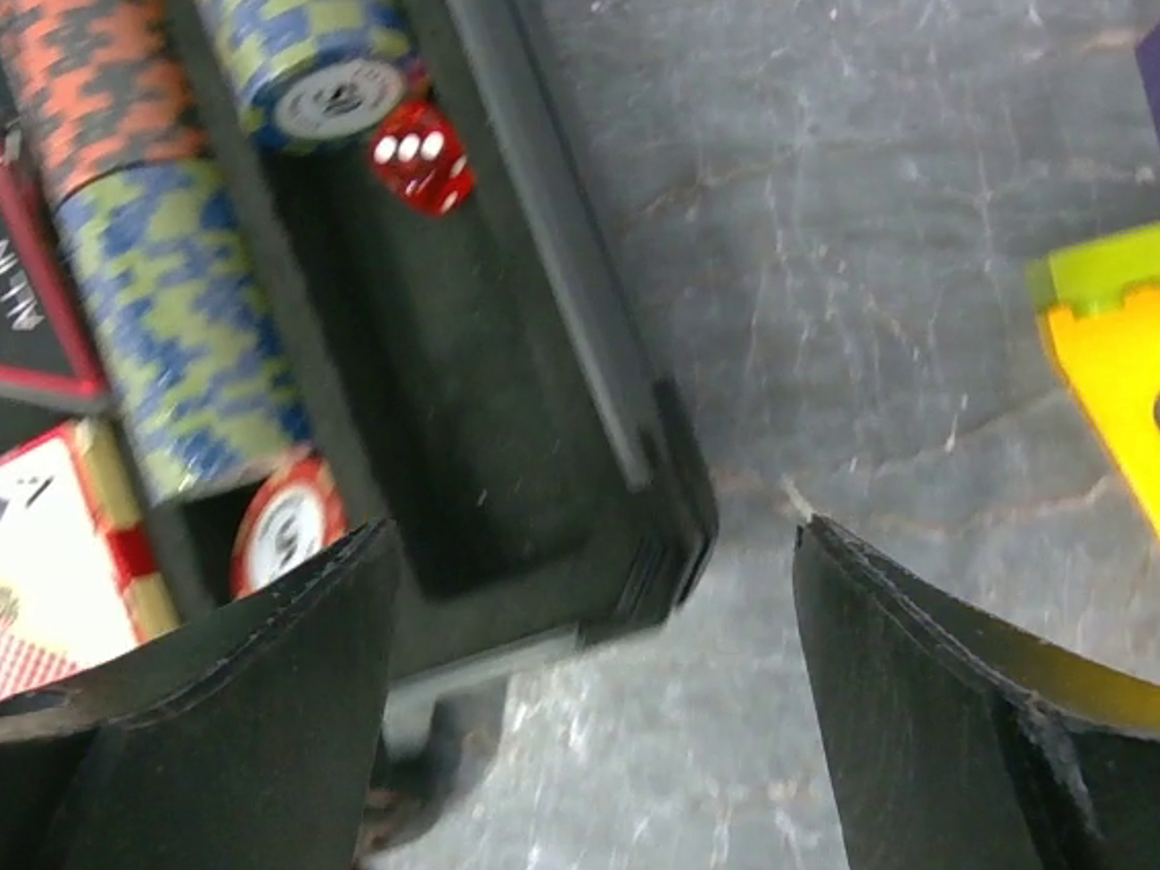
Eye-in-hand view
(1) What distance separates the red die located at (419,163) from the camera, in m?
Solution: 0.186 meters or so.
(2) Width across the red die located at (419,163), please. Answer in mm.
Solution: Roughly 23 millimeters.
